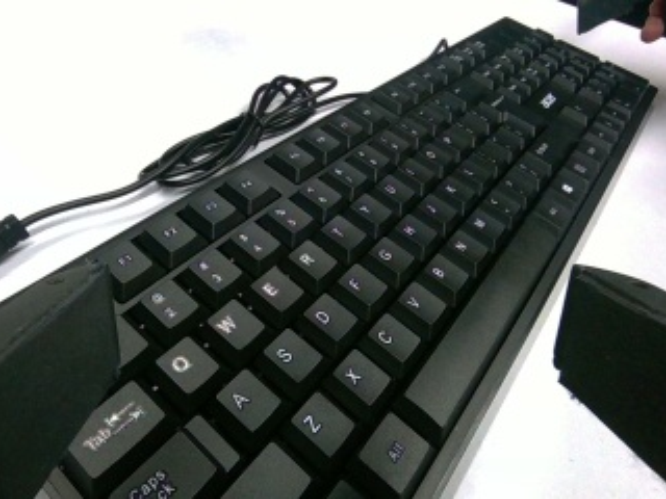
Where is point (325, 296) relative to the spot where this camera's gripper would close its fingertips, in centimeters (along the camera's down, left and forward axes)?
(0.8, 0.3, 3.7)

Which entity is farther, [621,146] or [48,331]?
[621,146]

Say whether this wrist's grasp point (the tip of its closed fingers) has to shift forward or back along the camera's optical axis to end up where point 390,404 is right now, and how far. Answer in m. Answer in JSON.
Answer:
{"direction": "forward", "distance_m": 0.023}

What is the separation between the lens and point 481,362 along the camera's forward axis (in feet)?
0.50

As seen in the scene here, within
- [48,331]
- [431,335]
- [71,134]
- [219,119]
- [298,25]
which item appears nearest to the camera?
[48,331]

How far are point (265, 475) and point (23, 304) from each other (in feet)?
0.24

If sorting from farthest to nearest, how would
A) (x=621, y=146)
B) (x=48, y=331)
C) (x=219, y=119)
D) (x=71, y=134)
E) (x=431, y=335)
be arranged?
(x=621, y=146) → (x=219, y=119) → (x=71, y=134) → (x=431, y=335) → (x=48, y=331)

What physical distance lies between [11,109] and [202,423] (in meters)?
0.20

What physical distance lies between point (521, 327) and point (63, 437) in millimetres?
151

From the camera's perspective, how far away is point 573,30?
0.44 meters

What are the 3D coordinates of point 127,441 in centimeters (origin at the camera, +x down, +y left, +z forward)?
(4.8, 5.1, 10.7)

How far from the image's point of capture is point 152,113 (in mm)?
231

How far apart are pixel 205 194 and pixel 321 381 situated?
81 mm

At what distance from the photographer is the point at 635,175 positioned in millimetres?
289

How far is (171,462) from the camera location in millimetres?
108

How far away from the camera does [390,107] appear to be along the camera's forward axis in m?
0.24

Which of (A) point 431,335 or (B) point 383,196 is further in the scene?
(B) point 383,196

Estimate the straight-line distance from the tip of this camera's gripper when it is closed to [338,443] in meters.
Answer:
0.04

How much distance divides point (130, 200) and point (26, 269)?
50 millimetres

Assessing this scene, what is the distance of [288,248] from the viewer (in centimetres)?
16.6

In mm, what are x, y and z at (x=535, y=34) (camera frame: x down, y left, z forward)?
(-168, -157, 365)

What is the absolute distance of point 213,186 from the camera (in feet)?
0.58

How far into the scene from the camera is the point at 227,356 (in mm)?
132

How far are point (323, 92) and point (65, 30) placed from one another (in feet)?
0.57

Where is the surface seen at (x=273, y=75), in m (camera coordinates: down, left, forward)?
(-0.110, 0.038, 0.283)

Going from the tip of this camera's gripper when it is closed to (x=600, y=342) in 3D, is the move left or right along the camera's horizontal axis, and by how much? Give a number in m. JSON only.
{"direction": "right", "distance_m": 0.044}
